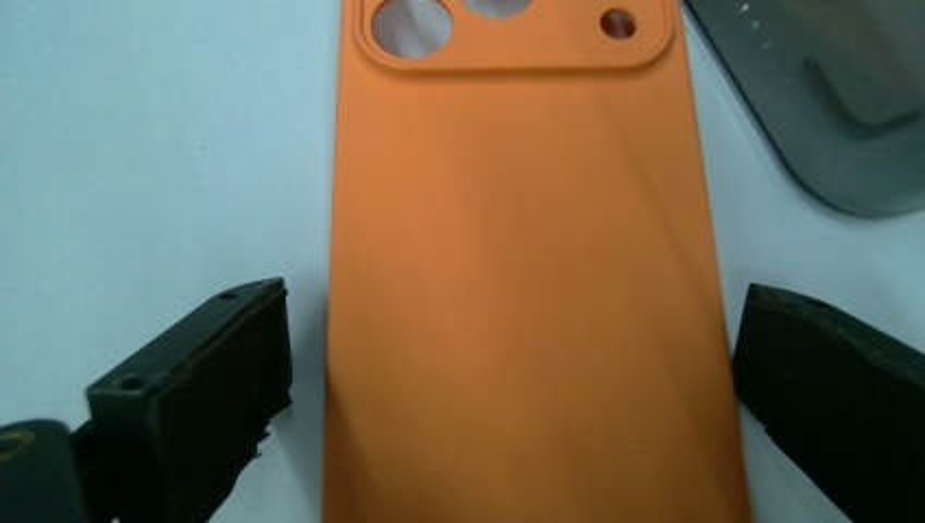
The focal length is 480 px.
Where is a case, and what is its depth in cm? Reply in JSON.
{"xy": [513, 219], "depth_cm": 9.1}
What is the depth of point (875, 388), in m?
0.062
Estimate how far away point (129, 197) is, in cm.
10.4
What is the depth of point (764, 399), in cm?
7.9
